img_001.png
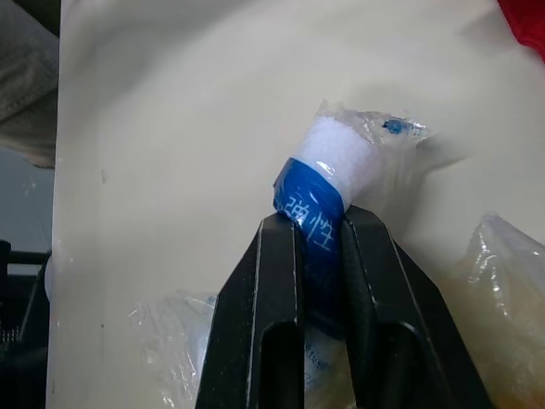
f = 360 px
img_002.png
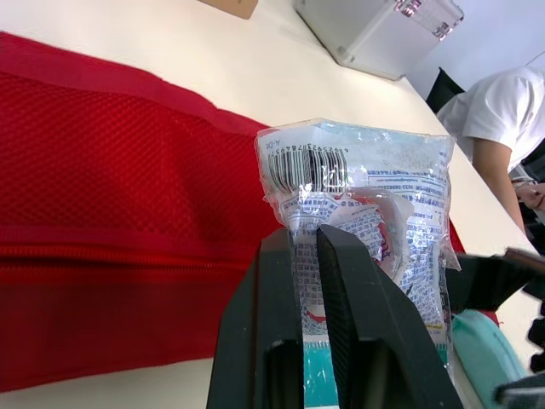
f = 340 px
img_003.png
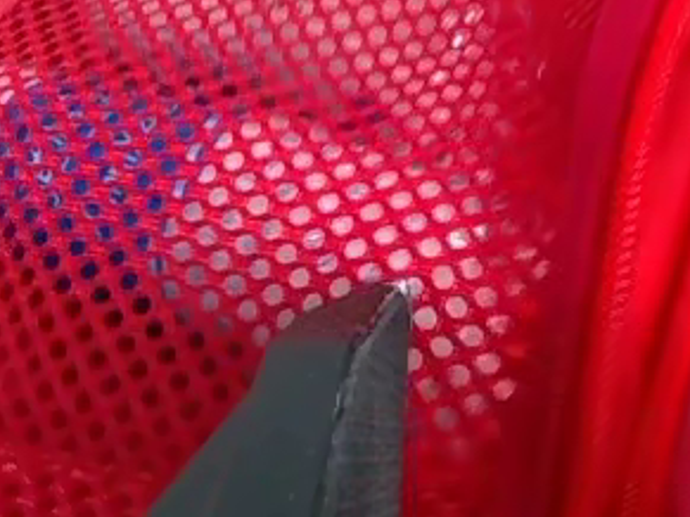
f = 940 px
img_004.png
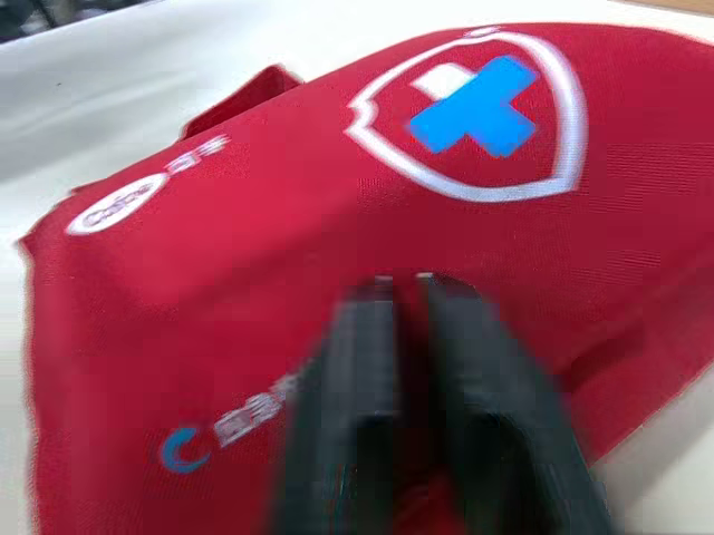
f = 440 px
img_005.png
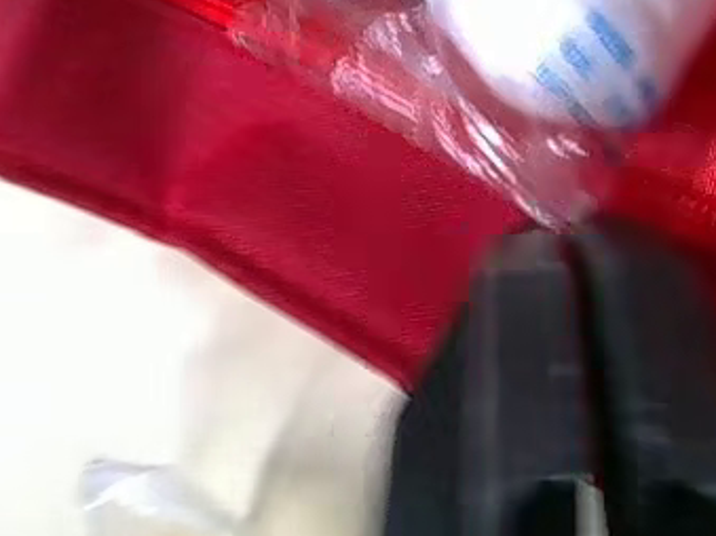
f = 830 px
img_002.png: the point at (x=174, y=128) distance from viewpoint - 19.5 cm.
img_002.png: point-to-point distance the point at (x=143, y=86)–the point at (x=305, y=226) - 15.6 cm.
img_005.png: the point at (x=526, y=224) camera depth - 9.6 cm.
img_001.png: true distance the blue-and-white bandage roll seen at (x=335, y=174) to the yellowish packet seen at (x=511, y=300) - 4.8 cm.
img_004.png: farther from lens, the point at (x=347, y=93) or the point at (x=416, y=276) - The point at (x=347, y=93).
